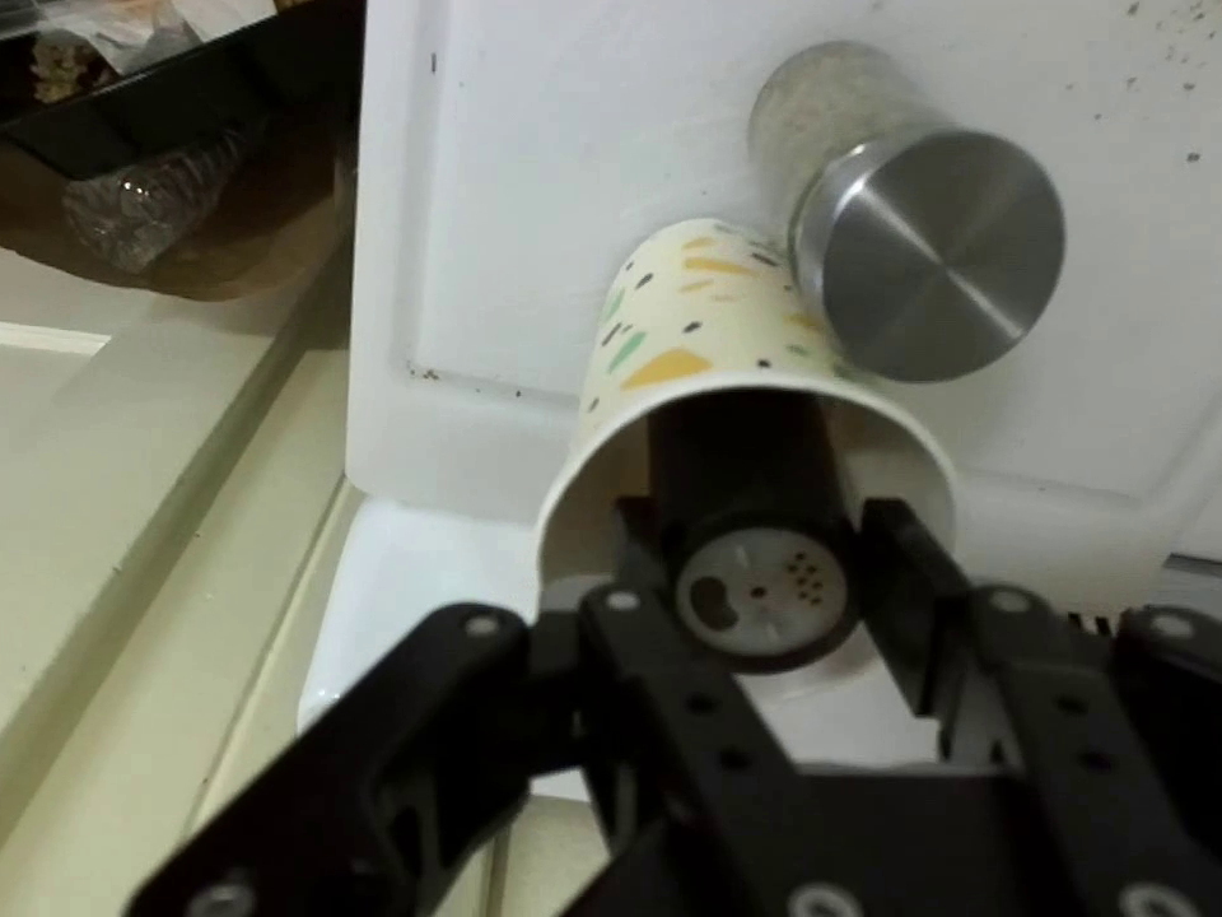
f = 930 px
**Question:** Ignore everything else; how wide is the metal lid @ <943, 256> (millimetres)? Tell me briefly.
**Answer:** Edge to edge, the metal lid @ <943, 256> spans 43 millimetres.

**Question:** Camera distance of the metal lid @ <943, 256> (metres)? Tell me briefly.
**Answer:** The metal lid @ <943, 256> has a depth from the camera of 0.160 metres.

